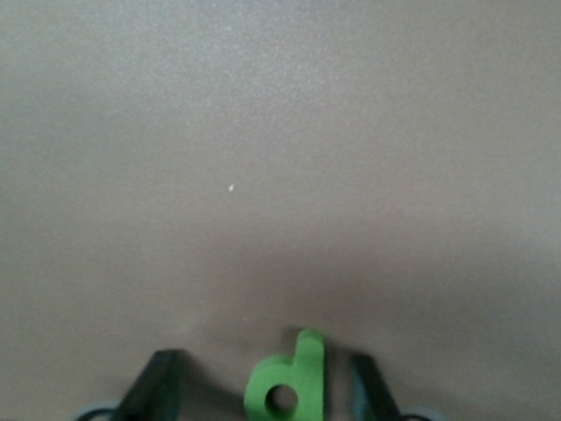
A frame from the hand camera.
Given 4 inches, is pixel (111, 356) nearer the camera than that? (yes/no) no
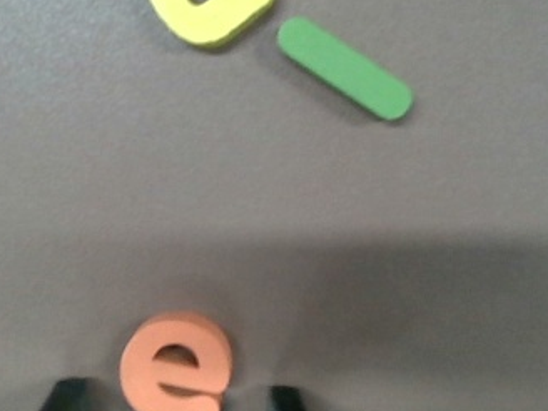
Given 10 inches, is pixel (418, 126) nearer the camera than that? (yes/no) yes
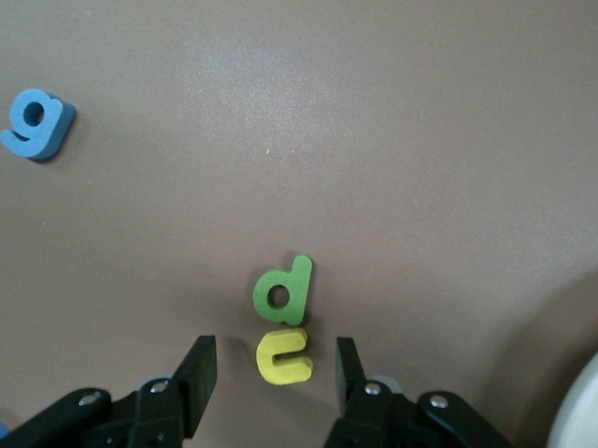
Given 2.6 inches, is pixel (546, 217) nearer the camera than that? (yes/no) no
